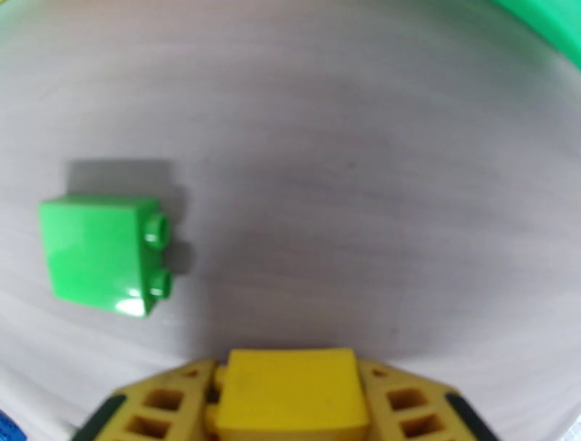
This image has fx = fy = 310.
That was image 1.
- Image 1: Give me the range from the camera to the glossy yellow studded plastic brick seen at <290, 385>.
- about 7.2cm
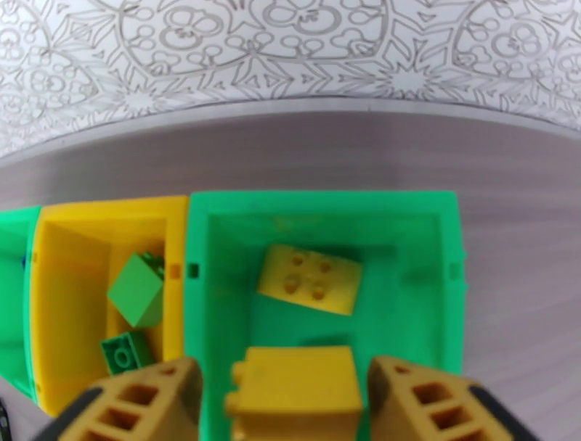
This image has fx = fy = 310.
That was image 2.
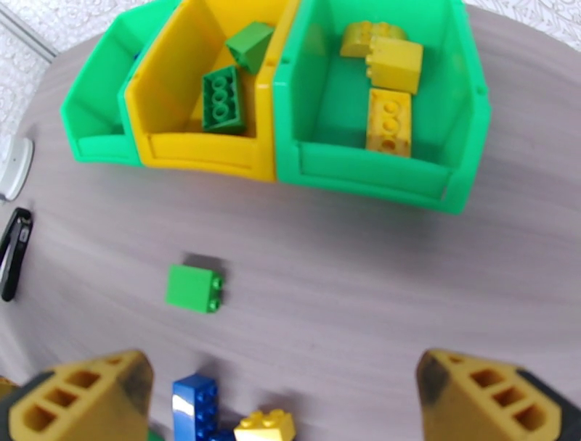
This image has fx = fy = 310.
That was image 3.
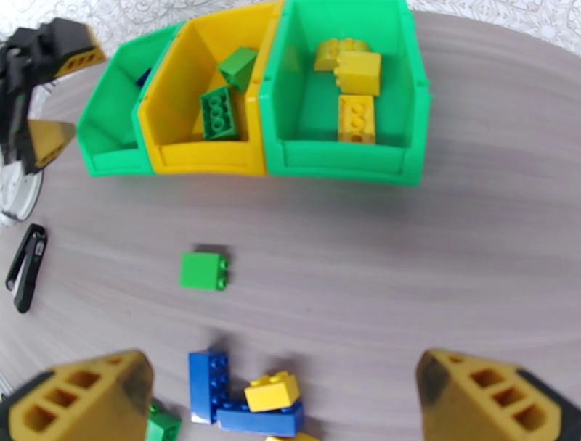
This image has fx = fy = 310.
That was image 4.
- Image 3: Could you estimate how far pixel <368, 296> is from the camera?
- about 19.4cm
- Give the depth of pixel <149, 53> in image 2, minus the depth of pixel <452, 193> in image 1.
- 10.4cm
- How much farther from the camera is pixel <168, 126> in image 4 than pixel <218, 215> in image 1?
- 19.0cm
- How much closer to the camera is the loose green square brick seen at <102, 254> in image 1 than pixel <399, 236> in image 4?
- 16.1cm
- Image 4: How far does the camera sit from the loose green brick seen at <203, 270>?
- about 25.3cm
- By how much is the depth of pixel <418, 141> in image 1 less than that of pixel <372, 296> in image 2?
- 10.6cm
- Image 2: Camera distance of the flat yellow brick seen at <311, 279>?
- about 17.1cm
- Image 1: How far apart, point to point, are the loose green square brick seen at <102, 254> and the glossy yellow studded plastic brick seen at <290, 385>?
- about 6.2cm
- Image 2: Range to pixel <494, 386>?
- about 15.7cm
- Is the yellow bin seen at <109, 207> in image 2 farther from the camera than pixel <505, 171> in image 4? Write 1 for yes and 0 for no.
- 0
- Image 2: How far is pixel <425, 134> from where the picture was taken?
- about 20.7cm
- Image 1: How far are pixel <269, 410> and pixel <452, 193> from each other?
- about 8.0cm
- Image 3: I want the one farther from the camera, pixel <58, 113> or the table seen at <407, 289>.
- pixel <58, 113>
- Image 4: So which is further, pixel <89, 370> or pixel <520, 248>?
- pixel <520, 248>
